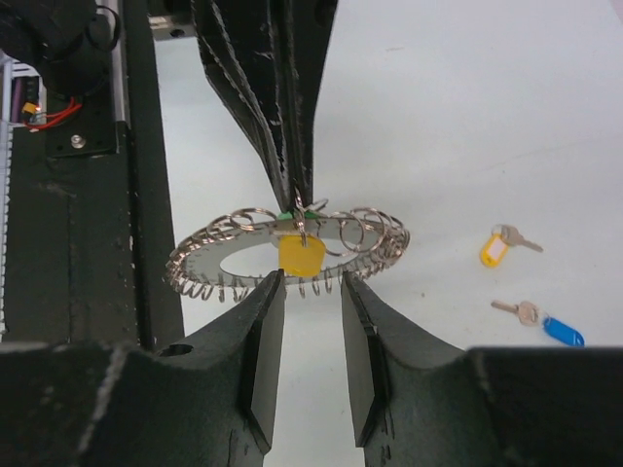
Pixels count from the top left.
Q1. Which is closer to the tips of the gripper's fingers, the yellow tag at (300, 255) or the blue-tag key at (555, 331)?
A) the yellow tag
B) the blue-tag key
A1. A)

Q2. To put the yellow-tag key at (498, 248) where the yellow tag at (300, 255) is, should it go right or left in the photo?
A) left
B) right
A2. A)

Q3. To put the blue-tag key at (555, 331) at the yellow-tag key at (498, 248), which way in the frame must it move? Choose up or down.
A) up
B) down
A3. A)

Q4. Using the yellow-tag key at (498, 248) as the baseline, is the yellow tag at (300, 255) closer to the camera or farther from it?
A) farther
B) closer
A4. B)

